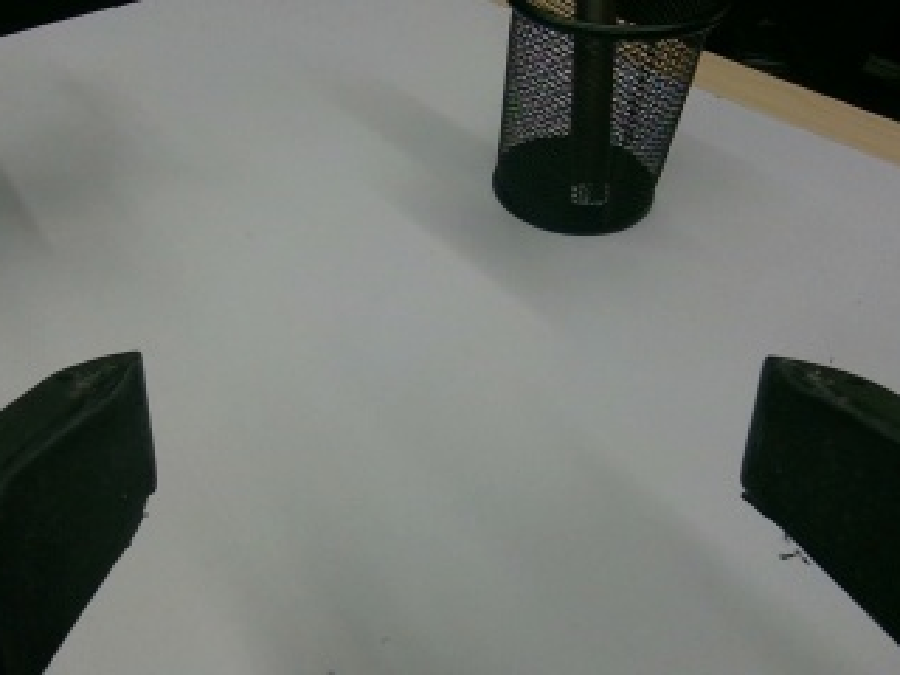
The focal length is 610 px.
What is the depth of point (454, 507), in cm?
20.6
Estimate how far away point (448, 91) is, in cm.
39.7
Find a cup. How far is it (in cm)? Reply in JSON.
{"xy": [600, 111], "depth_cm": 25.2}
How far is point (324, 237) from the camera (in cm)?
30.1
